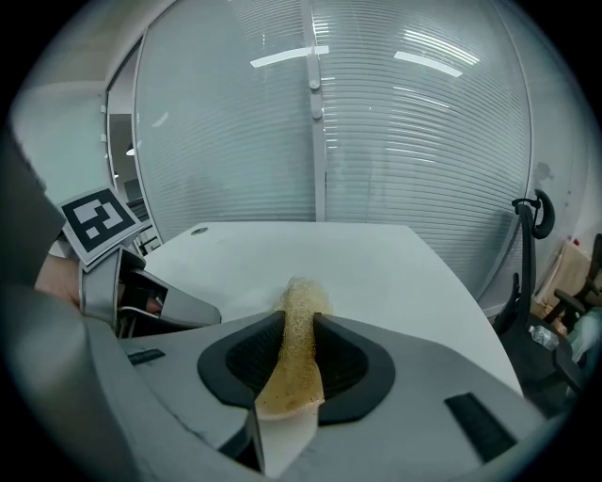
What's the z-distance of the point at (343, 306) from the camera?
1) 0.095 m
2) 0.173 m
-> 2) 0.173 m
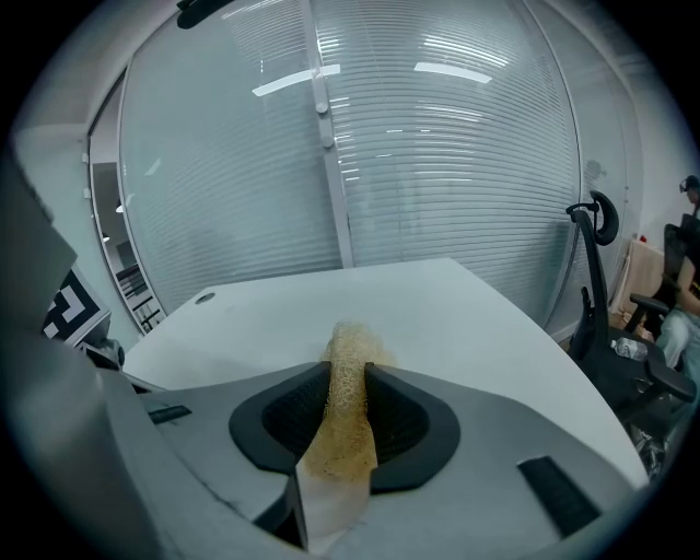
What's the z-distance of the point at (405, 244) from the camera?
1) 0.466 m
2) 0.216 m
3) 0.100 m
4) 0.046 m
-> 1) 0.466 m
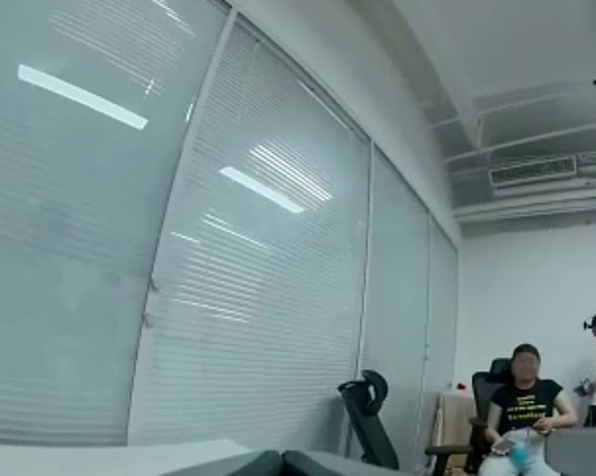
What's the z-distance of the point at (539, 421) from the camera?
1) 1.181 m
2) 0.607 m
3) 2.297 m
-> 1) 1.181 m
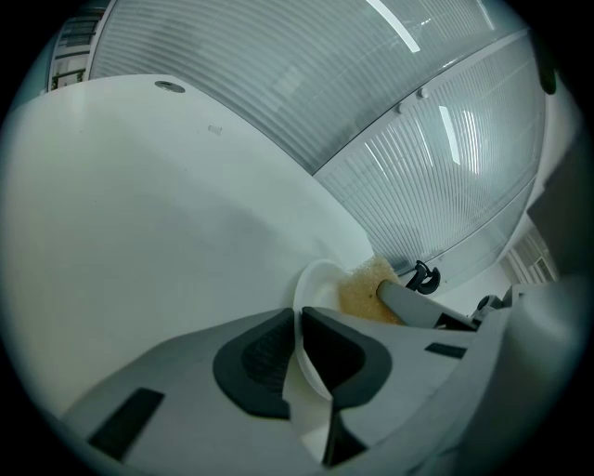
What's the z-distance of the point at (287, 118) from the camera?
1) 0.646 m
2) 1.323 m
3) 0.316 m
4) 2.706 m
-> 3) 0.316 m
